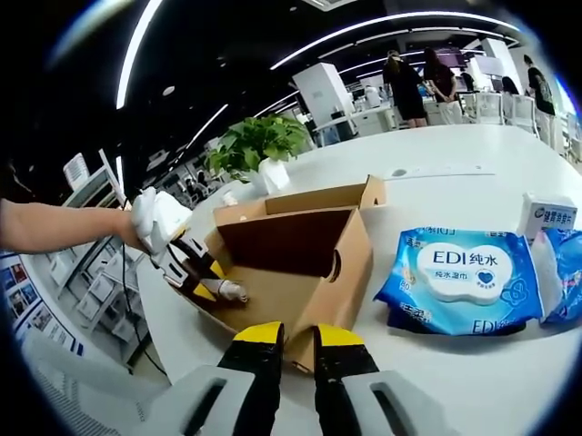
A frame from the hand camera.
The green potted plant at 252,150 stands 26.2 cm high.
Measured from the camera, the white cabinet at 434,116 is 183.3 cm away.
